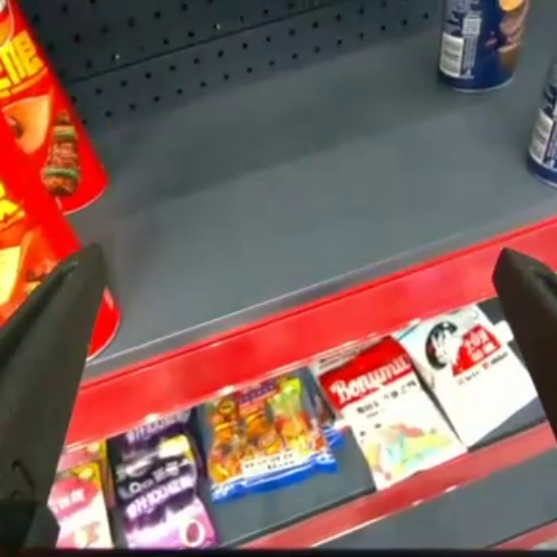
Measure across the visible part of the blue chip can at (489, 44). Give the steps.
Actual span ≈ 6.2 cm
Edge pixels: (442, 41), (520, 47)
Apparent span = √((520 − 442)² + (47 − 41)²) = 78 px
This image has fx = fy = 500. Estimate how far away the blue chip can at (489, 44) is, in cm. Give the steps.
Depth = focal length × actual span ÷ apparent span = 500 × 6.2 ÷ 78 = 39.7 cm
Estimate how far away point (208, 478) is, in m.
0.653
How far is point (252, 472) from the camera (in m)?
0.624
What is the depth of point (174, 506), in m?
0.629
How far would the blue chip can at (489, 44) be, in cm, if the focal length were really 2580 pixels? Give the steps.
Depth = focal length × actual span ÷ apparent span = 2580 × 6.2 ÷ 78 = 205.1 cm
